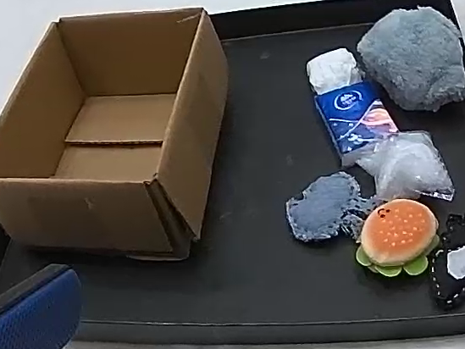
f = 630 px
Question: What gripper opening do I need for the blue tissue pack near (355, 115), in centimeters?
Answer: approx. 5.0 centimeters

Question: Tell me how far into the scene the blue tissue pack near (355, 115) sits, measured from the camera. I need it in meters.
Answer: approx. 0.499 meters

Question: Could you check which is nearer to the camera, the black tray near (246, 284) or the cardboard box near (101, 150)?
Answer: the black tray

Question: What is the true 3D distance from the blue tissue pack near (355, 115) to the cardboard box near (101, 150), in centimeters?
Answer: approx. 21.9 centimeters

